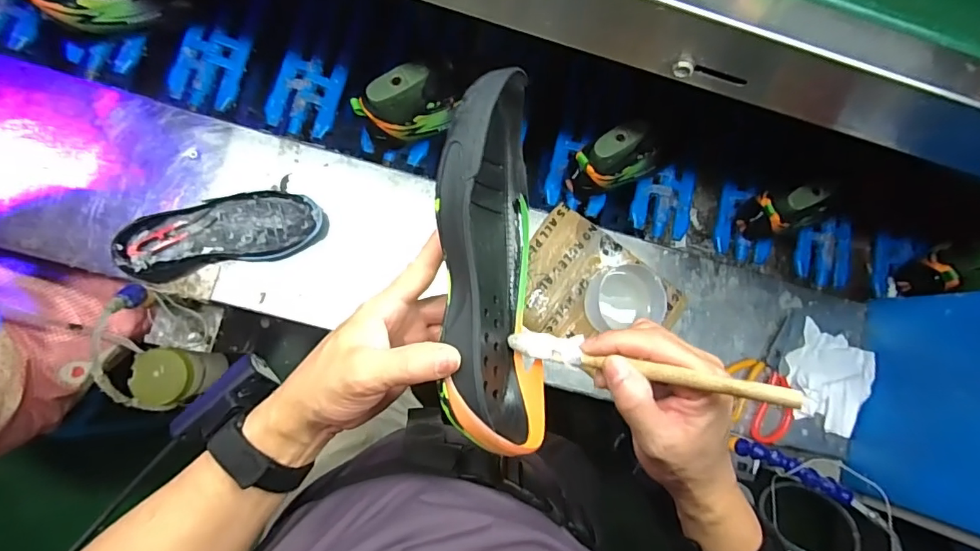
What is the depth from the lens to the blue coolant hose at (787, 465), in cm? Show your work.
Edge pixels: (734, 441), (854, 498)
True size across the view ~ 17.2 cm
Size in the image = sqrt((854 - 734)**2 + (498 - 441)**2) = 133 px
Focal length ~ 490 px
Depth = focal length * true size / size in the image = 490 * 17.2 / 133 = 63.4 cm
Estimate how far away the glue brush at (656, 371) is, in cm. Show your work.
Edge pixels: (507, 339), (802, 393)
True size across the view ~ 18.9 cm
Size in the image = sqrt((802 - 507)**2 + (393 - 339)**2) = 300 px
Depth = focal length * true size / size in the image = 490 * 18.9 / 300 = 30.9 cm
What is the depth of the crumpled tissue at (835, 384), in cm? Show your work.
Edge pixels: (839, 334), (799, 419)
True size across the view ~ 13.8 cm
Size in the image = sqrt((839 - 799)**2 + (419 - 334)**2) = 94 px
Depth = focal length * true size / size in the image = 490 * 13.8 / 94 = 71.9 cm
